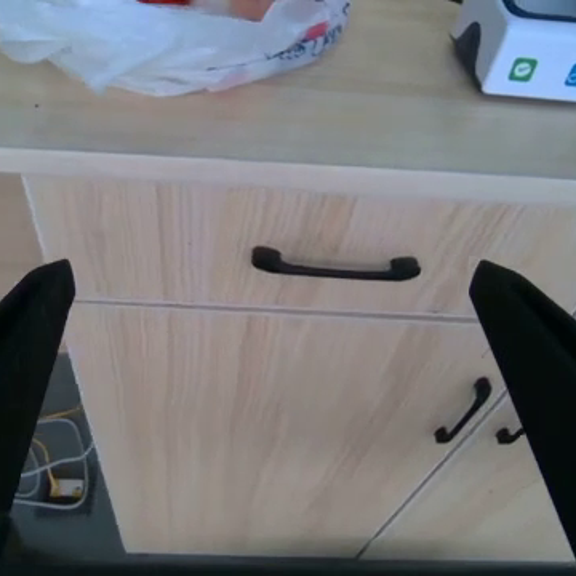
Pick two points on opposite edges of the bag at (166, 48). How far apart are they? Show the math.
True span ≈ 25.2 cm
Endpoints: (0, 48), (327, 48)
Span in pixels = 327 - 0 = 327 px
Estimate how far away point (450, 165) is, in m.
0.362
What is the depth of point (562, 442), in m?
0.097
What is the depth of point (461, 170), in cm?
35.8
